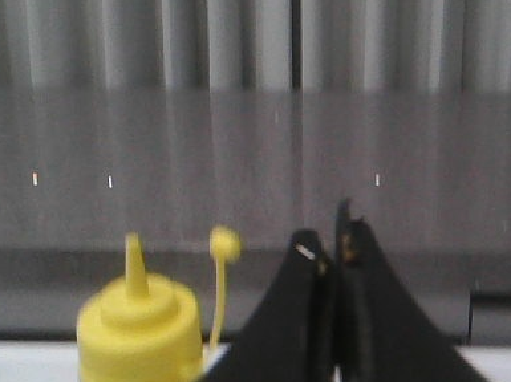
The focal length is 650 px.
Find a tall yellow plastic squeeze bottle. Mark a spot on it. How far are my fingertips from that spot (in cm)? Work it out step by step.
Where the fingertips would meet: pixel (337, 278), depth ≈ 11.7 cm
Tall yellow plastic squeeze bottle: pixel (141, 346), depth ≈ 31.7 cm
Forward = object depth - fingertip depth = 31.7 - 11.7 = 20.0 cm
Right of the fingertips ≈ -9.0 cm
Down from the fingertips ≈ 8.8 cm
Distance = sqrt(forward^2 + right^2 + down^2) = sqrt(20.0^2 + (-9.0)^2 + 8.8^2) = 23.6 cm
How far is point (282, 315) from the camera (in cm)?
8.4
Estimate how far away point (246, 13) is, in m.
1.216
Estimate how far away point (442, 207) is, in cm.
65.8
